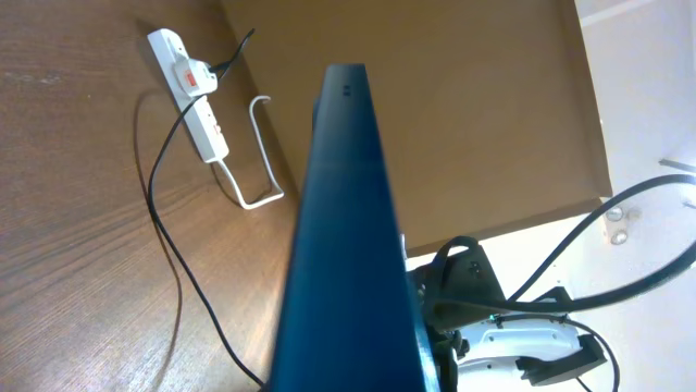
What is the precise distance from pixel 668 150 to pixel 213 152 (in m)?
3.32

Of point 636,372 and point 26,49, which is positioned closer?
point 26,49

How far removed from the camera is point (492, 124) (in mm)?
921

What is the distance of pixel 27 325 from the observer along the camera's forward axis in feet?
0.82

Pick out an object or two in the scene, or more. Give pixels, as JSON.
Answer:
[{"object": "phone", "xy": [343, 240]}, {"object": "black cable", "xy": [186, 270]}]

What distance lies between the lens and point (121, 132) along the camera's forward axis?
40.1 cm

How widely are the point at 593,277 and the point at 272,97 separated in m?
3.17

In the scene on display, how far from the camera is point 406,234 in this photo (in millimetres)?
1018

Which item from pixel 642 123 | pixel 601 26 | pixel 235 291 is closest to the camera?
pixel 235 291

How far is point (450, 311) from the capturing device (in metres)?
0.28

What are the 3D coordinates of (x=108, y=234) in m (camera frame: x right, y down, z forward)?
(-0.234, 0.037, 0.341)

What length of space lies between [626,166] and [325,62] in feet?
9.17

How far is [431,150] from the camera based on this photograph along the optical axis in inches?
37.48

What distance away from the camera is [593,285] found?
296.9 centimetres

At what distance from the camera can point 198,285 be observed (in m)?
0.45

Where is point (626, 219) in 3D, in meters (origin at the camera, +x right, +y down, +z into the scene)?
(2.241, 0.183, 2.813)

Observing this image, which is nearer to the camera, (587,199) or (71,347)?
(71,347)

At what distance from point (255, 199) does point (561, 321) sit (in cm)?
54.1
